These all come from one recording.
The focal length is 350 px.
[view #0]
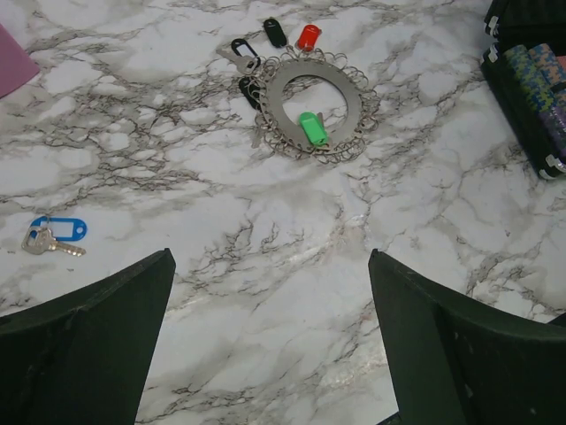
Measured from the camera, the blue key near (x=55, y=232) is 12.8 inches away.
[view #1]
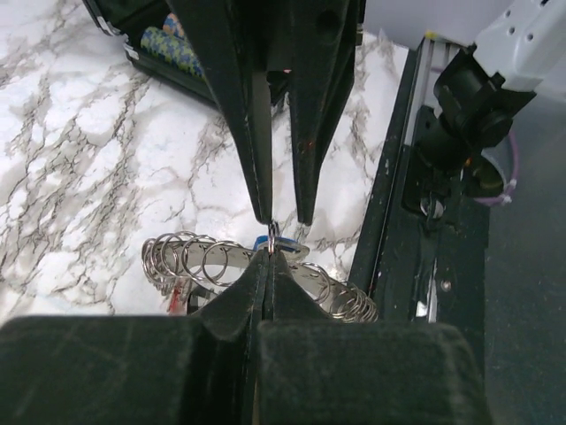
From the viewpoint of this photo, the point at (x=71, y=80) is 16.6 inches away.
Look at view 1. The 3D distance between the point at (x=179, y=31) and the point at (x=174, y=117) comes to 4.6 inches.
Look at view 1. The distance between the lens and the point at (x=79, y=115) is 15.7 inches.
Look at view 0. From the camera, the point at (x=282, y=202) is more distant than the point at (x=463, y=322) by 12.0 inches.
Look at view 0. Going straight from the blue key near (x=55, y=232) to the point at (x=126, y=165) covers 3.6 inches.
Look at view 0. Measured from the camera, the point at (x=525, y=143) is 18.5 inches away.
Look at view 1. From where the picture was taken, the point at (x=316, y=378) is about 1.2 inches away.
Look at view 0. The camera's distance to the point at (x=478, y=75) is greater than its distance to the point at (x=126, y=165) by 5.9 inches.
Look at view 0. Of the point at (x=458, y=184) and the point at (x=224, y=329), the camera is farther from the point at (x=458, y=184).
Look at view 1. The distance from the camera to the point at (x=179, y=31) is 17.5 inches.
